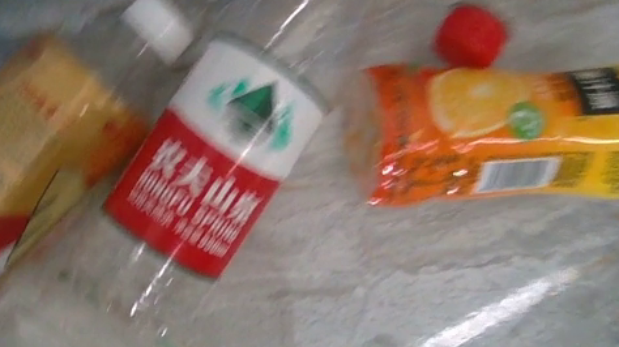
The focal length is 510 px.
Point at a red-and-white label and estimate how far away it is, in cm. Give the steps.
Location: (238, 124)
Edges: (155, 248), (277, 67)
Size in the image = √((277 - 155)² + (248 - 67)²) = 218 px
Physical size ≈ 8.7 cm
Depth = focal length · physical size / size in the image = 510 · 8.7 / 218 = 20.4 cm
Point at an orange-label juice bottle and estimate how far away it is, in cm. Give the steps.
Location: (430, 133)
Edges: (507, 72), (507, 193)
Size in the image = 193 - 72 = 121 px
Physical size ≈ 5.2 cm
Depth = focal length · physical size / size in the image = 510 · 5.2 / 121 = 21.9 cm
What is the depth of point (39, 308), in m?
0.21
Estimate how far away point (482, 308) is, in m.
0.27
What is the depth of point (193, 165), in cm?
20.4
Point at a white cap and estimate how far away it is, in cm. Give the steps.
Location: (154, 16)
Edges: (137, 0), (186, 49)
Size in the image = √((186 - 137)² + (49 - 0)²) = 69 px
Physical size ≈ 2.9 cm
Depth = focal length · physical size / size in the image = 510 · 2.9 / 69 = 21.4 cm
